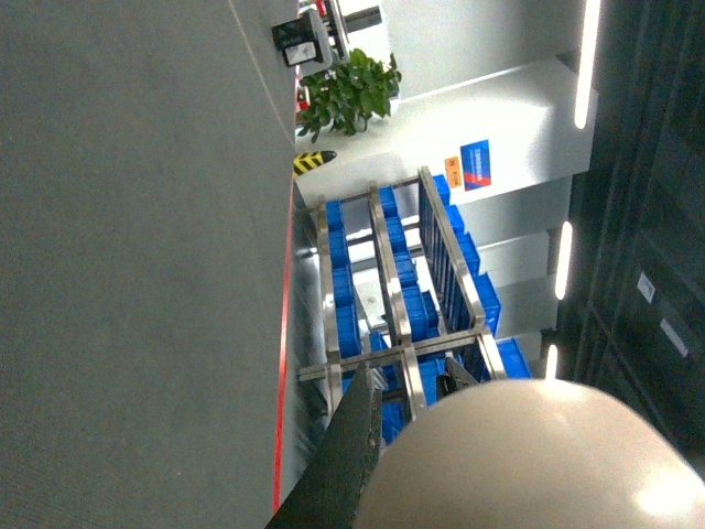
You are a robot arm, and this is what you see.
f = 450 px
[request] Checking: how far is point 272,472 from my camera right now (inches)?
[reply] 24.1 in
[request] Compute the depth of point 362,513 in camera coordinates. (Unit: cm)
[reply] 6.9 cm
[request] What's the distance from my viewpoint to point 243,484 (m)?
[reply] 0.524 m
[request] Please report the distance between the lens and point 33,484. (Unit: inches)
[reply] 10.6 in
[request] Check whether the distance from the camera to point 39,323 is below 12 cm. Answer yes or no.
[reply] no
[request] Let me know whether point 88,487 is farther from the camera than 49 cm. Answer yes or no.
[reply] no
